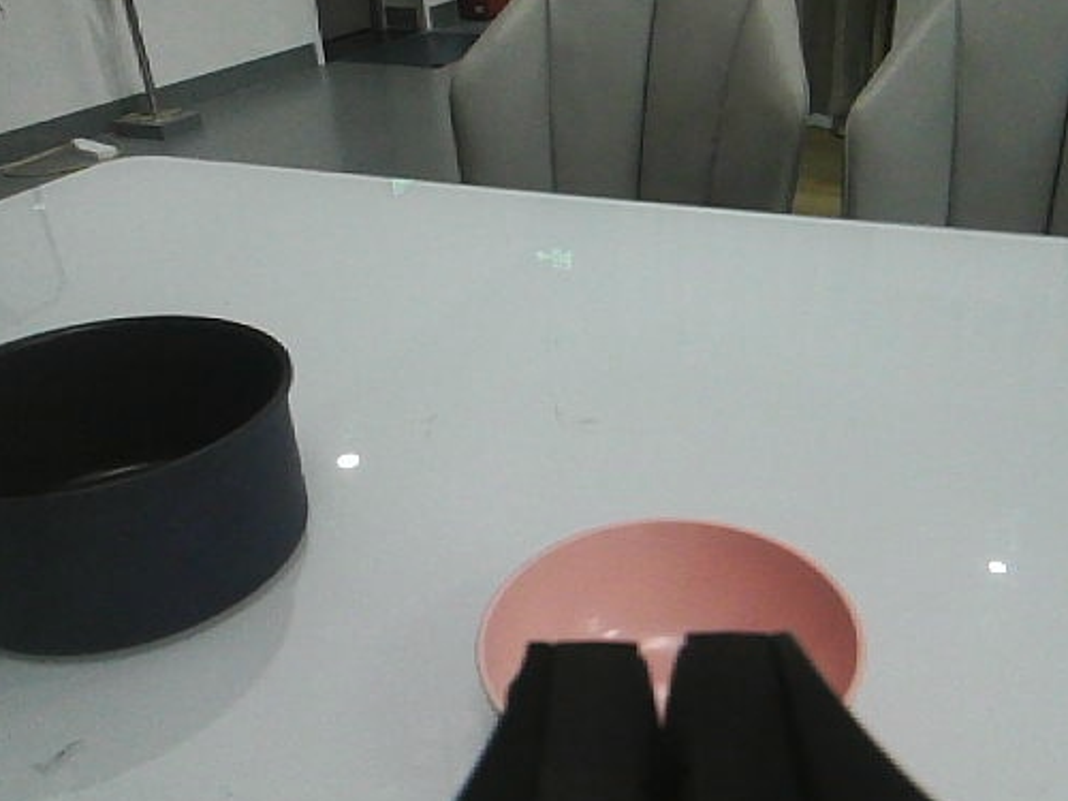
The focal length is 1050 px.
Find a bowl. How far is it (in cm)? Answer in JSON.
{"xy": [654, 582], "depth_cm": 42.3}
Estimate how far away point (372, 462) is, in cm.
57.5
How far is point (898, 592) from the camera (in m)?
0.474
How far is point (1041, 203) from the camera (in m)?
1.255
